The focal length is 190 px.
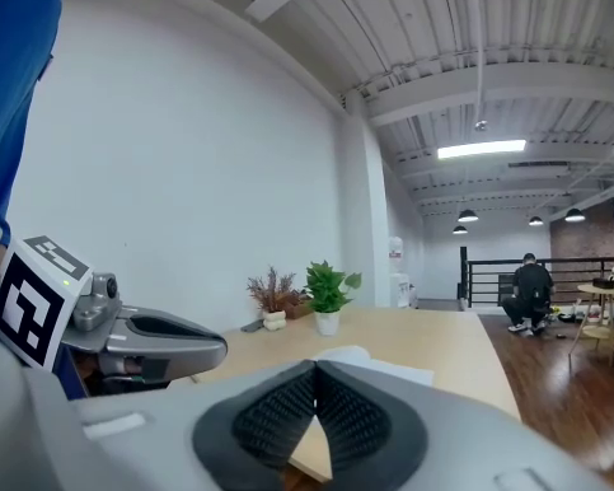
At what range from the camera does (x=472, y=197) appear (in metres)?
4.046

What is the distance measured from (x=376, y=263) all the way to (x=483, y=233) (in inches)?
198.84

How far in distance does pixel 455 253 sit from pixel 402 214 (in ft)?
7.796

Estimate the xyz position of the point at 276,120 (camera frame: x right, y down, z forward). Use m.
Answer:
(-0.209, -0.847, 1.184)

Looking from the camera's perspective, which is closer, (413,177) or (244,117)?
(244,117)

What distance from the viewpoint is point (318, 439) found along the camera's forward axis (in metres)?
0.223

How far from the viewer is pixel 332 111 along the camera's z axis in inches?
71.14

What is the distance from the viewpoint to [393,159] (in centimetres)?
343.4

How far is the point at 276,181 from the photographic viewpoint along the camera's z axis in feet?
3.771

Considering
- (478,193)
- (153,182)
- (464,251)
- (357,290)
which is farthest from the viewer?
(478,193)

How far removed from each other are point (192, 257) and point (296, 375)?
0.798 meters

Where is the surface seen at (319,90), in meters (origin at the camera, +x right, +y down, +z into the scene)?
(0.102, -1.441, 1.544)

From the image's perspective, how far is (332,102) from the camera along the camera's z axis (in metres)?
1.683

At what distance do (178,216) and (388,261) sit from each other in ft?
6.247

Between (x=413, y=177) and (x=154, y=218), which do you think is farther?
(x=413, y=177)

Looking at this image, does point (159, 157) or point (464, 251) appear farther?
point (464, 251)

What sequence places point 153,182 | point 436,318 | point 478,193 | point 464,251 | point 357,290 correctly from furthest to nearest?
point 478,193 → point 464,251 → point 357,290 → point 436,318 → point 153,182

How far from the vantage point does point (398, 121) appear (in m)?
2.357

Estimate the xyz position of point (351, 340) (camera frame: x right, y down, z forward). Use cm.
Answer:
(15.9, 33.9, 62.2)

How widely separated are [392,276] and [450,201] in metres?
4.358

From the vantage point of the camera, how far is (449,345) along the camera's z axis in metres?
0.472

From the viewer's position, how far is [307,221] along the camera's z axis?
1344 mm

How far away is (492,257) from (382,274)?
4.922 m
